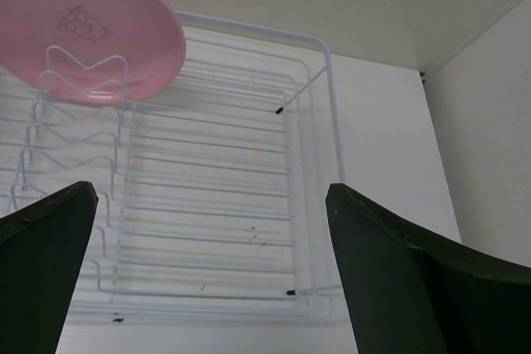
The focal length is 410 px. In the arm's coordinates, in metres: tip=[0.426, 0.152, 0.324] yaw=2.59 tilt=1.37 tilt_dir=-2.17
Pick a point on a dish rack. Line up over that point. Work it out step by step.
Dish rack: pixel (210, 171)
Spot straight below the gripper: (156, 298)
Error right in the picture: about 0.054 m
Error up in the picture: about 0.146 m
Picture right, in the arm's axes = (cos(yaw), sin(yaw)) = (cos(2.59), sin(2.59)) = (-0.852, 0.524)
Picture up, in the arm's axes = (-sin(yaw), cos(yaw)) = (-0.524, -0.852)
Move = error right * picture right + error up * picture up = 0.054 * (-0.852, 0.524) + 0.146 * (-0.524, -0.852) = (-0.123, -0.096) m
Goal = tip + move = (0.426, 0.152) + (-0.123, -0.096) = (0.303, 0.056) m
Length of the move = sqrt((-0.123)^2 + (-0.096)^2) = 0.156 m
Already lined up (within 0.02 m)? 0.156 >= 0.02, so no
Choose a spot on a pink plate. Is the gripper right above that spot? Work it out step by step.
Pink plate: pixel (77, 3)
Spot straight below the gripper: (156, 298)
Error right in the picture: about -0.099 m
Error up in the picture: about 0.224 m
Picture right, in the arm's axes = (cos(yaw), sin(yaw)) = (cos(2.59), sin(2.59)) = (-0.852, 0.524)
Picture up, in the arm's axes = (-sin(yaw), cos(yaw)) = (-0.524, -0.852)
Move = error right * picture right + error up * picture up = -0.099 * (-0.852, 0.524) + 0.224 * (-0.524, -0.852) = (-0.033, -0.243) m
Goal = tip + move = (0.426, 0.152) + (-0.033, -0.243) = (0.393, -0.091) m
Length of the move = sqrt((-0.033)^2 + (-0.243)^2) = 0.245 m
Lined up (within 0.02 m)? 0.245 >= 0.02, so no
